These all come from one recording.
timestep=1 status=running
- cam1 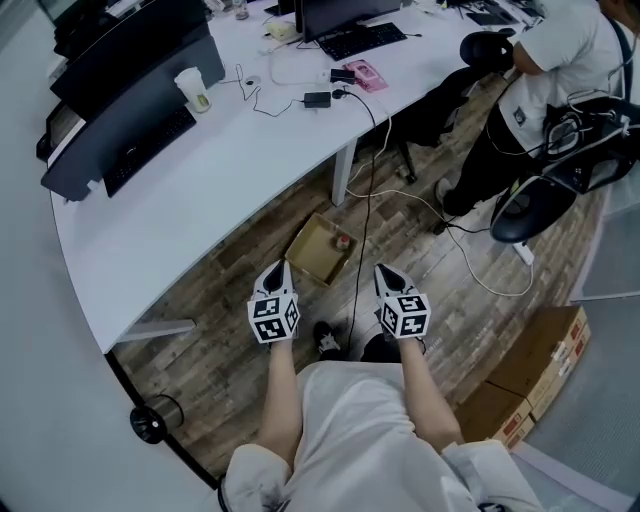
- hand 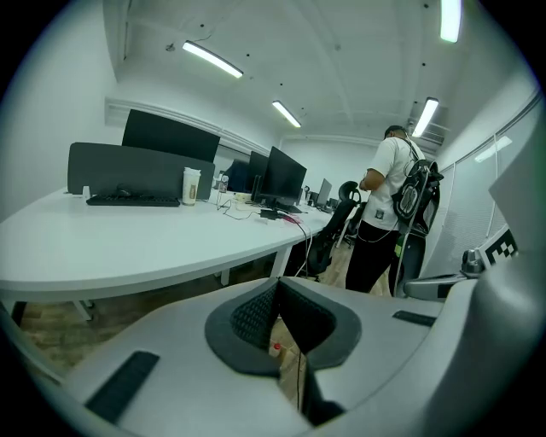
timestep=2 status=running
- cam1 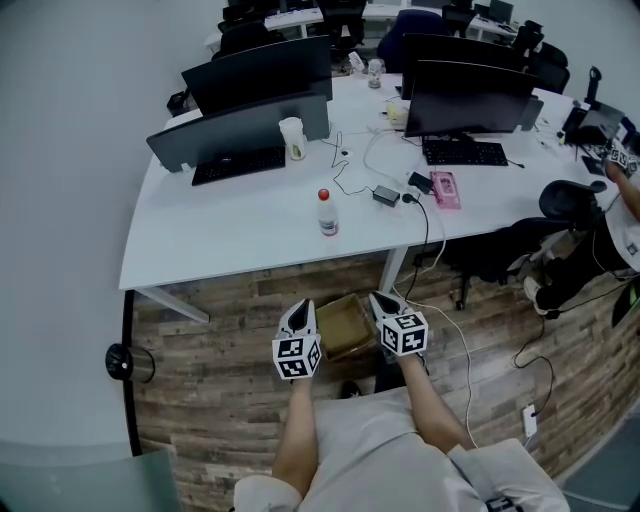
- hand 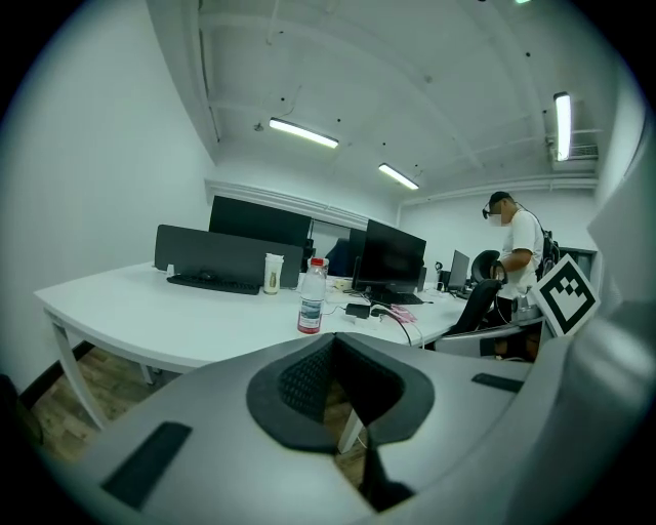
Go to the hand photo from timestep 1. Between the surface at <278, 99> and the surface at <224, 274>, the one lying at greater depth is the surface at <278, 99>.
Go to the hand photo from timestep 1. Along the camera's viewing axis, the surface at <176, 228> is 0.36m out.
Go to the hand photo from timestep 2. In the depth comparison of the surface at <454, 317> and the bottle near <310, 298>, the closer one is the bottle near <310, 298>.
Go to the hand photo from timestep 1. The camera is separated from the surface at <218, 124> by 2.75m.
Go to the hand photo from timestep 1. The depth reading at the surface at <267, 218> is 0.65m.
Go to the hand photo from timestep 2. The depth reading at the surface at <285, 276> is 0.84m.
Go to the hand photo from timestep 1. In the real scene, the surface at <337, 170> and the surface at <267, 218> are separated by 3.76m, point to point.
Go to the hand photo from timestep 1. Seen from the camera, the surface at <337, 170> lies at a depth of 3.54m.
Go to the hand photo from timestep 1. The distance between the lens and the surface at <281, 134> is 4.47m.
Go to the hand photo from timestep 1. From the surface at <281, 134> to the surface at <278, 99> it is 1.68m.
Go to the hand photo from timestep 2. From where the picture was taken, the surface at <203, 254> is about 0.65m away.
